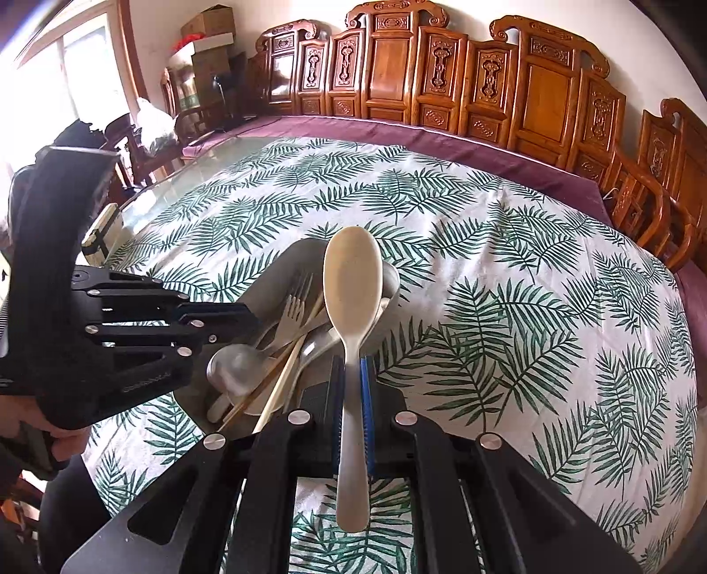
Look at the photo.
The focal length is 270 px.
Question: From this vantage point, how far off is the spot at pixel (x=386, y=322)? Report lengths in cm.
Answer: The depth is 26.8 centimetres.

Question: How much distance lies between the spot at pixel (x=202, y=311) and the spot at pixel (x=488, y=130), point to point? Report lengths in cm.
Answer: About 119.0 centimetres, straight-line.

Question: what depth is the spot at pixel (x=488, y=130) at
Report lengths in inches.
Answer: That's 33.7 inches.

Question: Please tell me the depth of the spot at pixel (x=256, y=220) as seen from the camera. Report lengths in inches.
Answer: Around 15.8 inches.

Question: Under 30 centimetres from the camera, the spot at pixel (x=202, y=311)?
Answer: Yes

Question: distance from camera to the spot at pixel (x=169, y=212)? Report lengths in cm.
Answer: The spot at pixel (x=169, y=212) sits about 48.1 centimetres away.

